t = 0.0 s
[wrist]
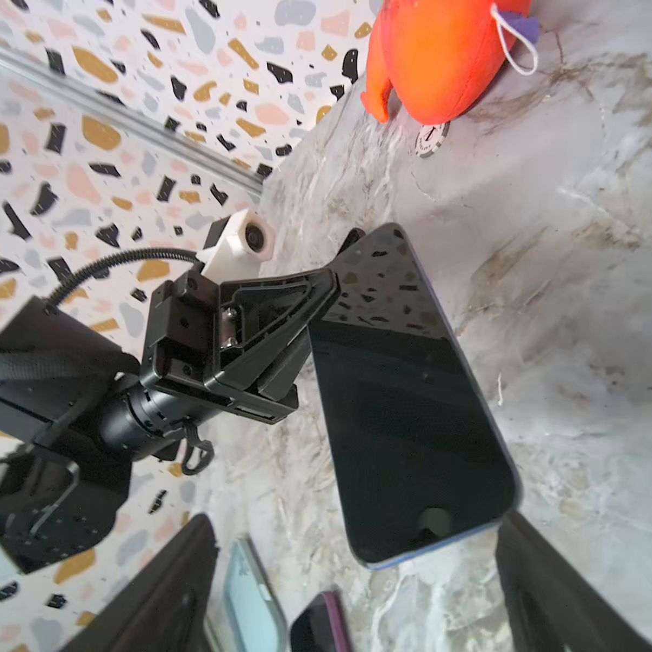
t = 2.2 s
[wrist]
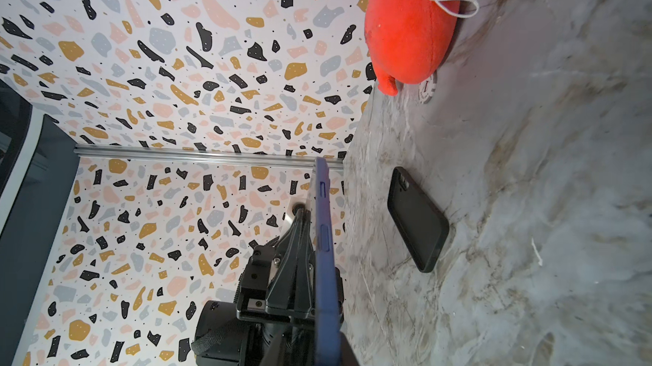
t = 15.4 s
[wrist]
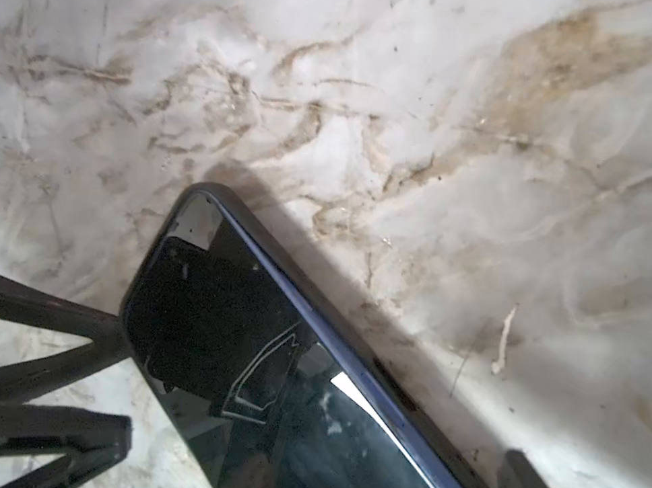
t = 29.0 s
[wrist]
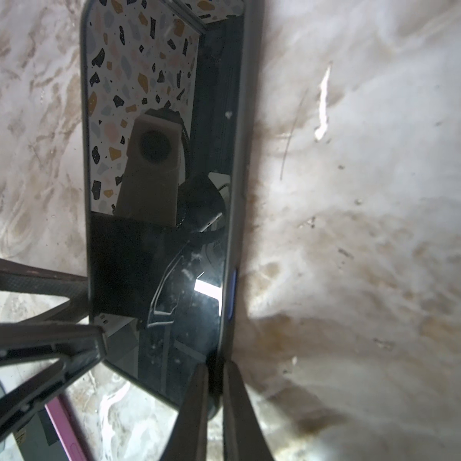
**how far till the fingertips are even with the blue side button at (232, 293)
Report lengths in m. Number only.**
0.013

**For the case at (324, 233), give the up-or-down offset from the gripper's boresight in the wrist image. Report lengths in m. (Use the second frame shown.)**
up 0.028

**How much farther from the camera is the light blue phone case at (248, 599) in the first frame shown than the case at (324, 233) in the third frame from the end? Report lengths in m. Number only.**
0.286

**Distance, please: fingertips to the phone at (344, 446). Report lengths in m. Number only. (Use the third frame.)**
0.043

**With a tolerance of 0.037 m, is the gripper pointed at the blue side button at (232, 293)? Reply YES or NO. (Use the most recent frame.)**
YES.

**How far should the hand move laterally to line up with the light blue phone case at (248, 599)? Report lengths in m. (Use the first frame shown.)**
left 0.115

